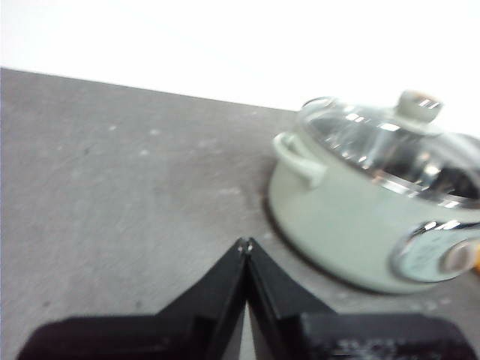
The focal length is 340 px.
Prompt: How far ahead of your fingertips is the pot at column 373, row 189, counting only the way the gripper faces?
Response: 17.3cm

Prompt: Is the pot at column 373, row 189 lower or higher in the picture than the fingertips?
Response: higher

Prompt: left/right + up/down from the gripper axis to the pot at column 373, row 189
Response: 11.7cm to the right; 4.5cm down

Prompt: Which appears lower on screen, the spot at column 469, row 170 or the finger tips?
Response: the finger tips

